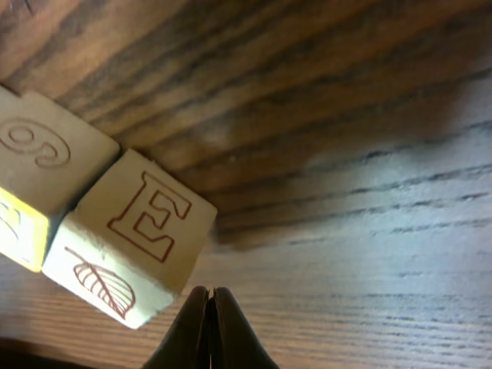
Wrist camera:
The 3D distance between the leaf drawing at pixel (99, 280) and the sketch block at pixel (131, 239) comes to 0.6 in.
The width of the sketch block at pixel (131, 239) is 1.2 in.
